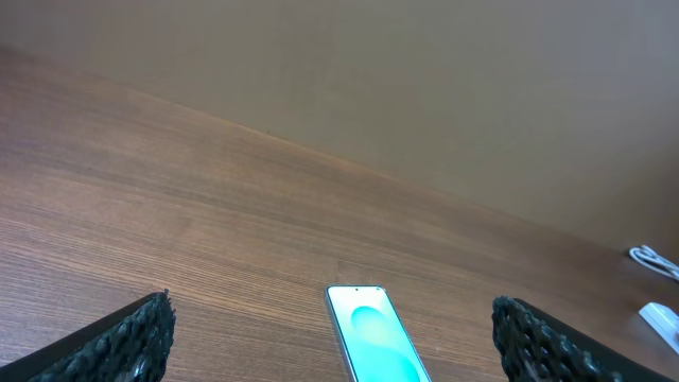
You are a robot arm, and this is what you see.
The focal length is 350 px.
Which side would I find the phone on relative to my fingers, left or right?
Right!
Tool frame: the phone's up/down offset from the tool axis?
Target offset 7.2 inches down.
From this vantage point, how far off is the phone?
11.6 inches, roughly.
